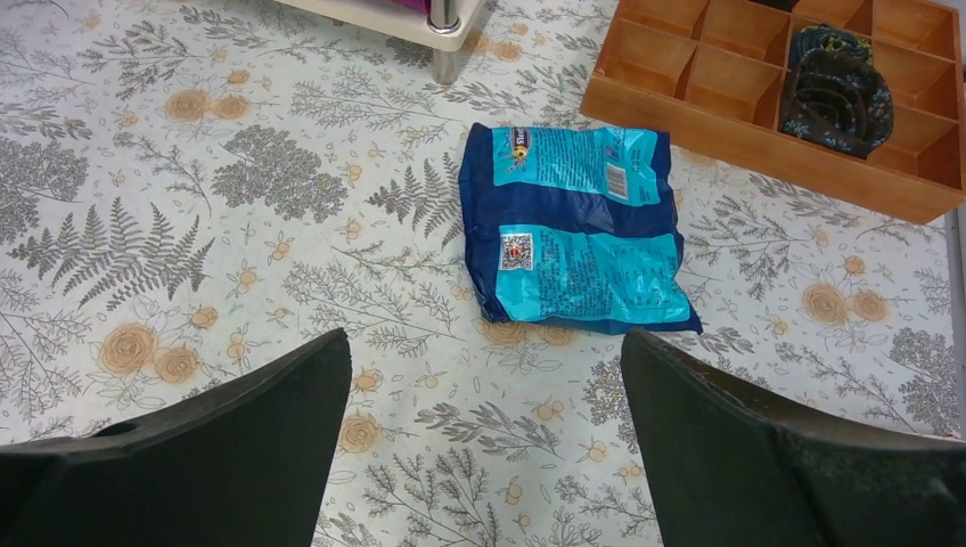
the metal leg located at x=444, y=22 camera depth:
43.1 cm.
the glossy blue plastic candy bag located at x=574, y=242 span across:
17.1 cm.
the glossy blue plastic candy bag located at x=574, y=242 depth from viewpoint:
39.2 cm.
